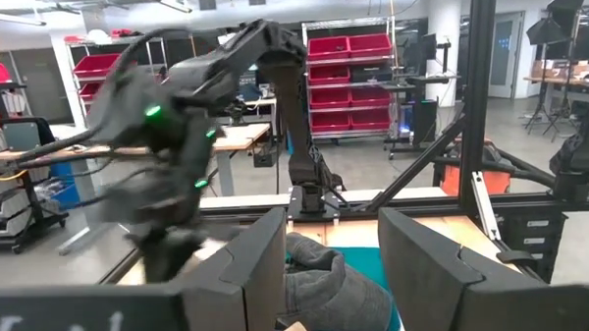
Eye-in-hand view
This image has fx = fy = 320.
Prompt: Need depth of the point at <241, 266> from the camera. (in centimetres) Leave out the unit.
Response: 7

Prompt: I need the actual distance from the point at <153, 265> to the point at <423, 82>, not the on-screen one. (in centimetres) Leave out the unit.
Response: 455

Prompt: Identify the one closer to the camera: the point at <153, 265> or the point at <396, 156>.
Response: point at <153, 265>

Prompt: what depth is the point at <545, 33> at
(in centimetres) Leave out the unit.
Response: 425

Prompt: What's the depth to the point at <364, 114>, in centimetres? Leave out the unit.
Response: 480

Prompt: 190 centimetres — is the point at <340, 77> closer than that to the camera? Yes or no?
Response: No

